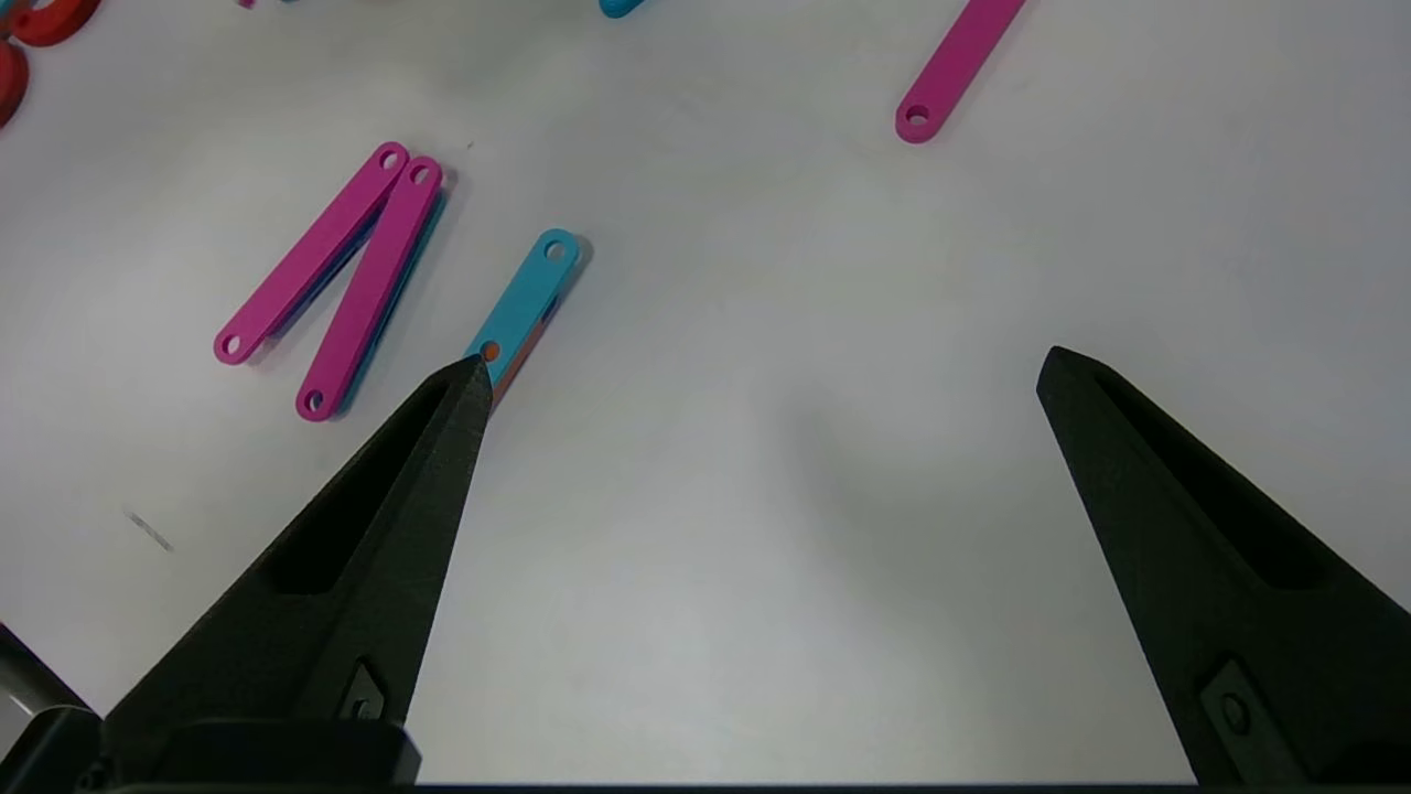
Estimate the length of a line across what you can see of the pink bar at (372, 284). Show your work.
Actual size ~ 12.9 cm
Opposite edges: (310, 421), (430, 159)
Apparent size = sqrt((430 - 310)**2 + (421 - 159)**2) = 288 px
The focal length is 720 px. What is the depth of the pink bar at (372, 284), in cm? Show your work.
Distance from the camera = focal length * actual size / apparent size = 720 * 12.9 / 288 = 32.2 cm
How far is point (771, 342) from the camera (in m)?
0.284
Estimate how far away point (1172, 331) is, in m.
0.254
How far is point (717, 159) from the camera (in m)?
0.308
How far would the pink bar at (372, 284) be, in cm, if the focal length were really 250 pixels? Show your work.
Distance from the camera = focal length * actual size / apparent size = 250 * 12.9 / 288 = 11.2 cm
